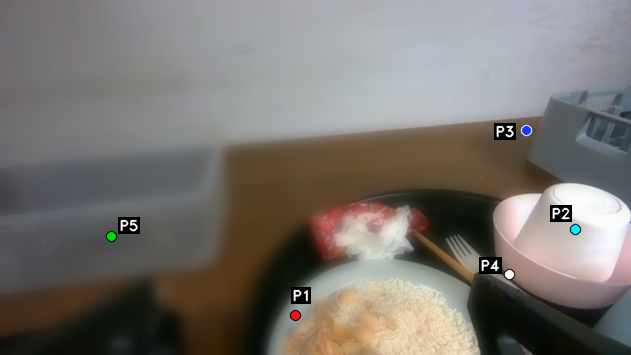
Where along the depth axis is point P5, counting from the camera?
Approx. 299 millimeters

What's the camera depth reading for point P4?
Approx. 296 millimeters

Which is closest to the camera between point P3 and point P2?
Point P2

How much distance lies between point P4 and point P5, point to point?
Approx. 375 millimeters

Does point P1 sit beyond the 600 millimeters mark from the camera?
No

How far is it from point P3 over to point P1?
Approx. 585 millimeters

